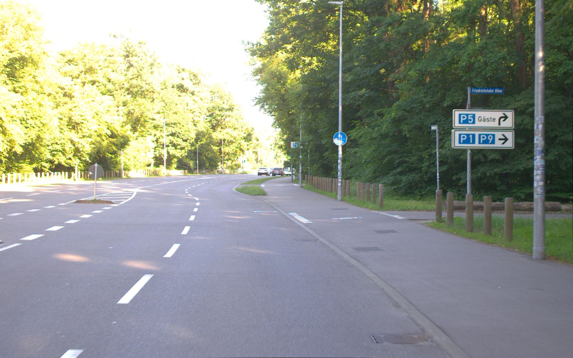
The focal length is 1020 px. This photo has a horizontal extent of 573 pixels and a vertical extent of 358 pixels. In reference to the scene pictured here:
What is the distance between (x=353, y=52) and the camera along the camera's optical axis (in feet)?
192

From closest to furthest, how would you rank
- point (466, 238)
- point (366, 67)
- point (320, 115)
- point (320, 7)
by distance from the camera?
1. point (466, 238)
2. point (366, 67)
3. point (320, 7)
4. point (320, 115)

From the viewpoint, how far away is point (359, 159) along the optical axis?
54.5 metres

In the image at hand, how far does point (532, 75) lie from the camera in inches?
1655

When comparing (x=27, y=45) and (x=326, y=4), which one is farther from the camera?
(x=27, y=45)

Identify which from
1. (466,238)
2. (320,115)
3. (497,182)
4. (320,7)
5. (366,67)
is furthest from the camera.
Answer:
(320,115)

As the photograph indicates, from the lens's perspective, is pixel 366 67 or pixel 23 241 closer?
pixel 23 241

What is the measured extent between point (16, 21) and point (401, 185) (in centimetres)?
3710

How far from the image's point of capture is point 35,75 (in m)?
75.4

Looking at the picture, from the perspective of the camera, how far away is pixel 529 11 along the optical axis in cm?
4215

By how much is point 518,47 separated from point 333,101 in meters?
20.3

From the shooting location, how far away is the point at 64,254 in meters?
17.8

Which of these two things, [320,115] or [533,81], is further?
[320,115]

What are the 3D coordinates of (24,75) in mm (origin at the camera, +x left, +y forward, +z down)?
(19175, 75325, -7293)

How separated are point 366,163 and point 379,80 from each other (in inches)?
204

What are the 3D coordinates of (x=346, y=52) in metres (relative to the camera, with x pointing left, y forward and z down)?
(-3.58, 58.56, -7.00)

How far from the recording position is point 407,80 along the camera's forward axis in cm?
4694

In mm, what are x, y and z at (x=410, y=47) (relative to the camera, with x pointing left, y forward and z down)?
(-5754, 46619, -5796)

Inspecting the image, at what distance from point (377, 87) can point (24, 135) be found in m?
31.7

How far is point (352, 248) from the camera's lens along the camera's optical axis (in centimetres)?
2002

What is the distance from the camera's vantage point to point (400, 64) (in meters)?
48.4

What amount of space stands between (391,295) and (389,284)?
111cm

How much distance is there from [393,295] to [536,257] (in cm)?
517
